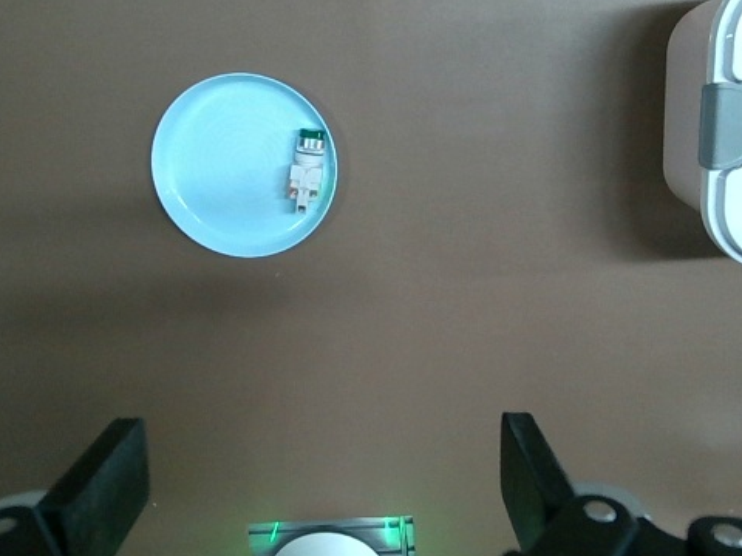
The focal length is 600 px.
From where this photo was taken, how far away is the plate in mm? Reply in plain English. That's 599 millimetres.
Do you know how wide the plate is in mm? Reply in plain English. 185 millimetres wide.
